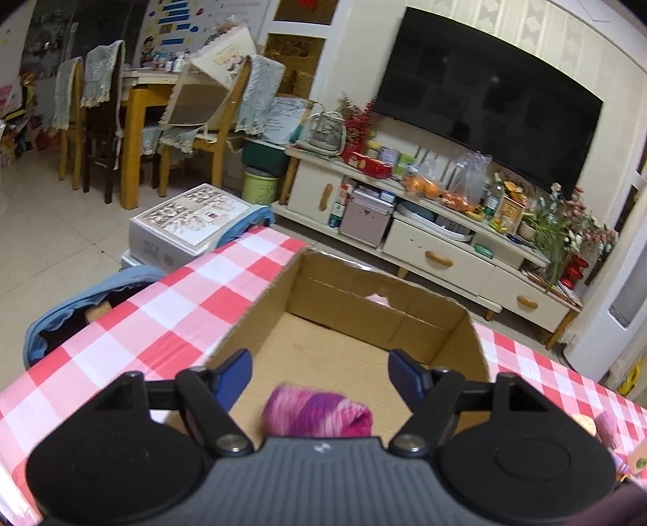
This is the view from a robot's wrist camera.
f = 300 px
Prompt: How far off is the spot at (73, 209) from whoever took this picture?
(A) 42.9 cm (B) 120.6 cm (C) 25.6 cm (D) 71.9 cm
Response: B

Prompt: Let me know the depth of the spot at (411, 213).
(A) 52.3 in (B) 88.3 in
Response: A

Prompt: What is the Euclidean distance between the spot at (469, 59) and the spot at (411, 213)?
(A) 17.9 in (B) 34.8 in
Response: B

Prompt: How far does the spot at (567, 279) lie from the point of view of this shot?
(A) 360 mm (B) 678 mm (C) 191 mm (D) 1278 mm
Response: D

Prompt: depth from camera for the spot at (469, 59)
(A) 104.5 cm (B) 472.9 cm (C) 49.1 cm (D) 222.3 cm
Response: A

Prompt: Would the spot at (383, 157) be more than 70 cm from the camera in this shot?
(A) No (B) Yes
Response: B

